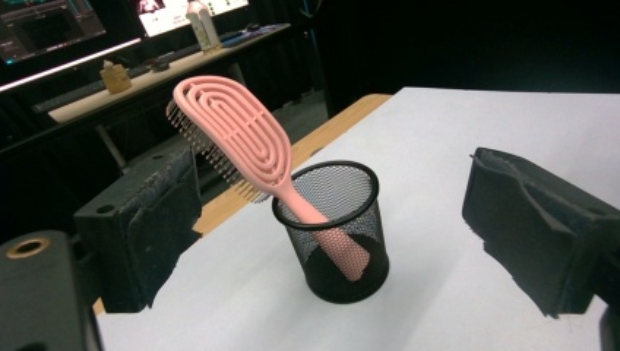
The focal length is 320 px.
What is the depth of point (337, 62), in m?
1.499
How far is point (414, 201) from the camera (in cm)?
37.3
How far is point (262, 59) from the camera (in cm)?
233.5
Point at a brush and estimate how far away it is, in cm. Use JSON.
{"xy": [233, 132], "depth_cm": 24.8}
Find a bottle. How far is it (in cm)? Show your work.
Position in the image: (117, 81)
Edge pixels: (102, 80), (125, 70)
Apparent size = √((125 − 102)² + (80 − 70)²) = 25 px
Actual size ≈ 8.1 cm
Distance = focal length × actual size / apparent size = 320 × 8.1 / 25 = 103.7 cm
